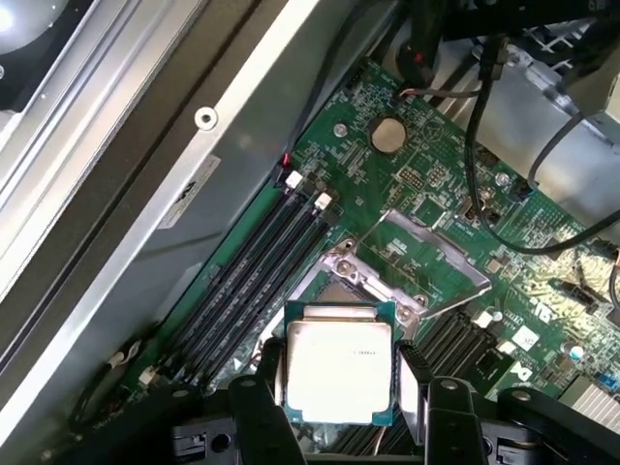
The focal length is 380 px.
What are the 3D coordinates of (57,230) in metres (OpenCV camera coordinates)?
(-0.055, -0.001, 0.082)

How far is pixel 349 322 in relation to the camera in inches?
5.74

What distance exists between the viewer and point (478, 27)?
0.696 ft

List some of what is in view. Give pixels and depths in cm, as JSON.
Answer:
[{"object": "socket", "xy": [334, 289], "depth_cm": 23.1}]

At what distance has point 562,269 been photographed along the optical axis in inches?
9.08

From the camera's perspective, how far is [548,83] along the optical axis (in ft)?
0.775

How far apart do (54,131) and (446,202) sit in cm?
26.2

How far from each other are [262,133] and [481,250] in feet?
0.504

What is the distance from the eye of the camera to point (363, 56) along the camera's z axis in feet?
0.734

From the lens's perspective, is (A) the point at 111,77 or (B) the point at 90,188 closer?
(B) the point at 90,188

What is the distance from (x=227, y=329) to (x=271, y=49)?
0.190 meters

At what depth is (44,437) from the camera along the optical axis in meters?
0.170

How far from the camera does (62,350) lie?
0.282ft

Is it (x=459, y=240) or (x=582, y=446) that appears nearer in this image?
(x=582, y=446)

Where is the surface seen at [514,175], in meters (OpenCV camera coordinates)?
(0.123, -0.037, 0.227)

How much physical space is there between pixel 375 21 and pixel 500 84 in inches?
3.58

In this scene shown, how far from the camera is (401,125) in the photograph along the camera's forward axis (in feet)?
0.726
